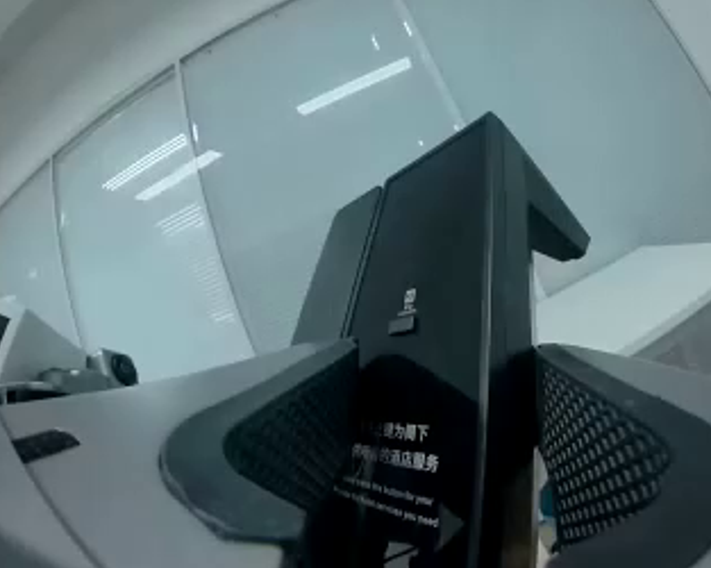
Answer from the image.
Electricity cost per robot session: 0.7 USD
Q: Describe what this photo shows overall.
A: A glossy black device with white Chinese and English text stands between two gripper fingers with dark, mesh-like pads. Behind it are tall glass panels reflecting strip lights, with a white surface to the right. The whole view has a cool, bluish tint.
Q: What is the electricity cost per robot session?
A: 0.7 USD
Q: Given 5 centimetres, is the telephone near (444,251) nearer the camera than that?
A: nope
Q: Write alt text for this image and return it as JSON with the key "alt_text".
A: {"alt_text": "Wrist-camera view of a black device with white printed text between two gripper fingers, in front of glass panels"}
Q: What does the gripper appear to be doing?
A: Gripping or reaching for a black device
